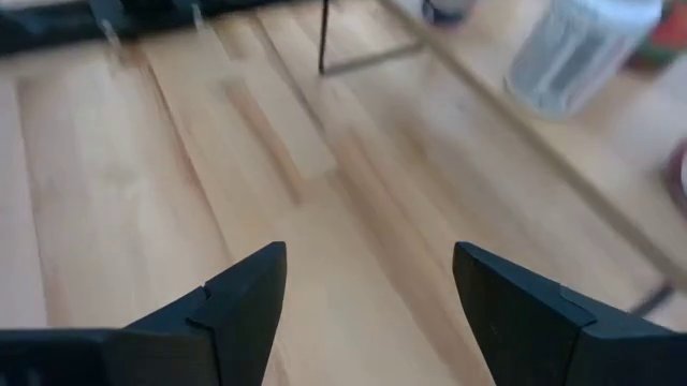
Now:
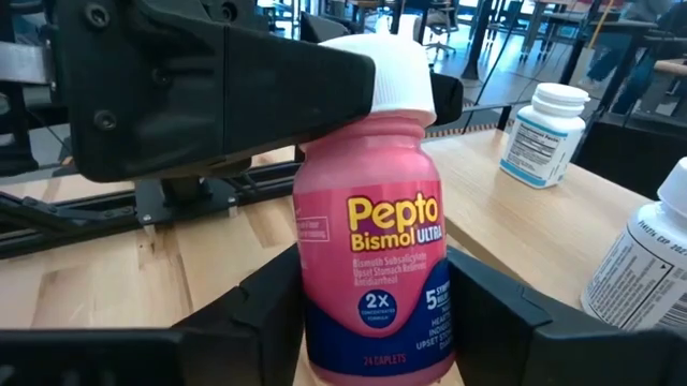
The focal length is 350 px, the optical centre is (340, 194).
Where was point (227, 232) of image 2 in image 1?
[196, 46]
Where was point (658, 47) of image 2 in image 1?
out of view
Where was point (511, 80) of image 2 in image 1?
out of view
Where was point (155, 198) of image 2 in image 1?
[111, 5]
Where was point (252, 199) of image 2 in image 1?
[217, 10]
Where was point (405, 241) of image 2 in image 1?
out of view
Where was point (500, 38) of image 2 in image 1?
out of view
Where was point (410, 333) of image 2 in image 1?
moved
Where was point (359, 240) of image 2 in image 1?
out of view
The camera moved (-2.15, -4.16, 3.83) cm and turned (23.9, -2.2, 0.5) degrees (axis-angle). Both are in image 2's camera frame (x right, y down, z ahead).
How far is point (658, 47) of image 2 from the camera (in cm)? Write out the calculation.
Match in image 1: out of view, so can't triangulate
Depth by eye ≈ 213.1 cm
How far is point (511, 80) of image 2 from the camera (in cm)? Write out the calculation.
Match in image 1: out of view, so can't triangulate
Depth by eye ≈ 374.9 cm
